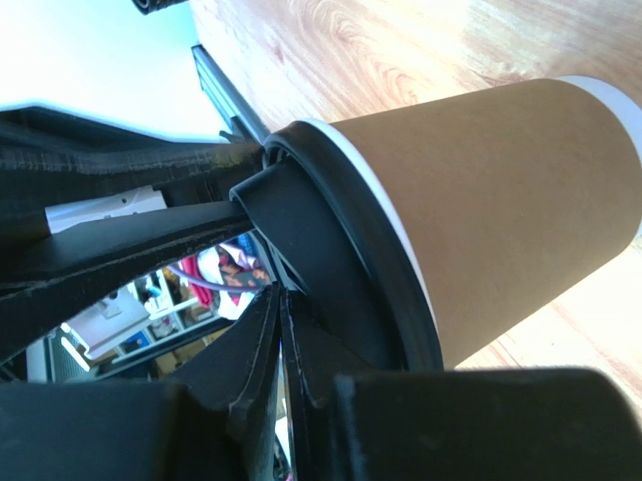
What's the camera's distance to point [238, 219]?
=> 124 mm
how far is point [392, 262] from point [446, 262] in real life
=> 15 mm
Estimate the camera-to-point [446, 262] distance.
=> 111 mm
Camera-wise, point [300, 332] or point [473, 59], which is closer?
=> point [300, 332]
